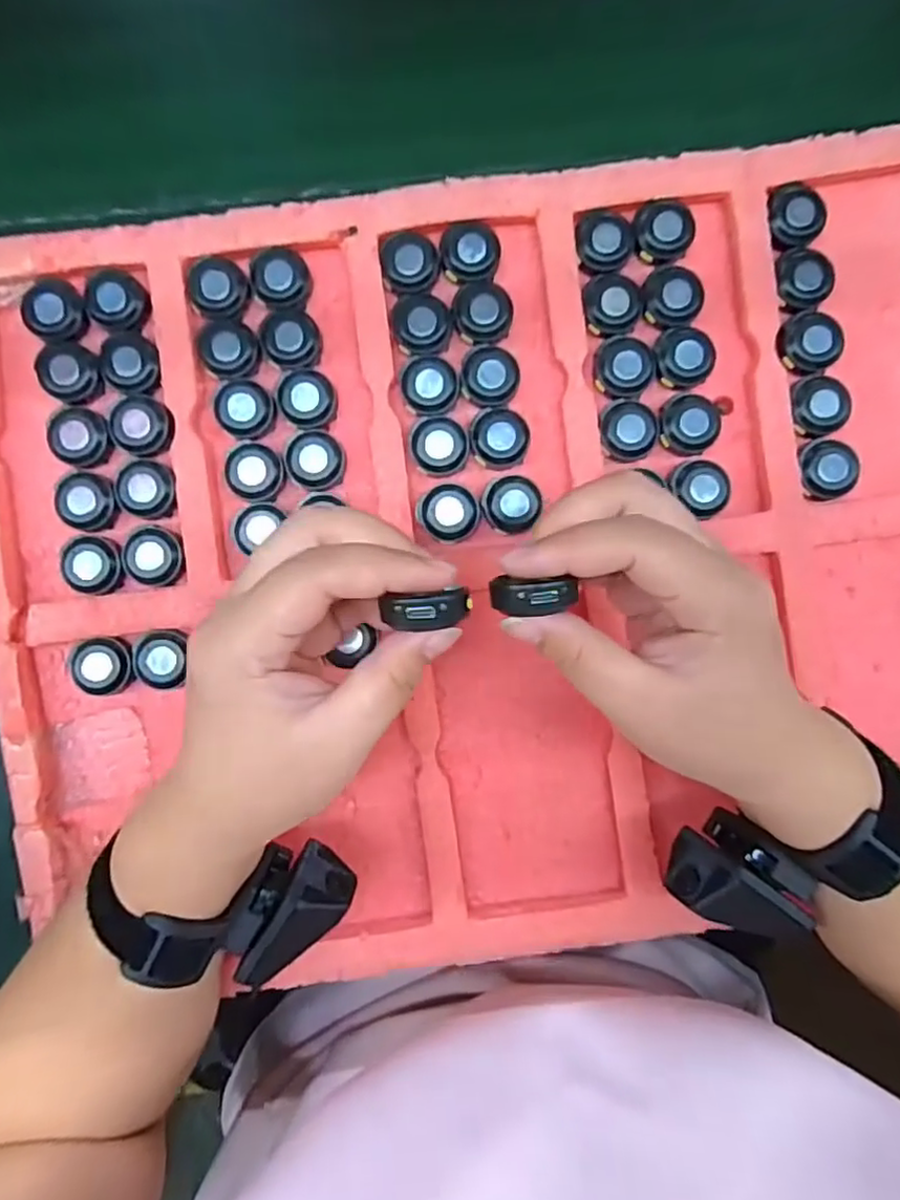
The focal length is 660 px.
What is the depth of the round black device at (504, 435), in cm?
33.2
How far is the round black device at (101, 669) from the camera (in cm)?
32.4
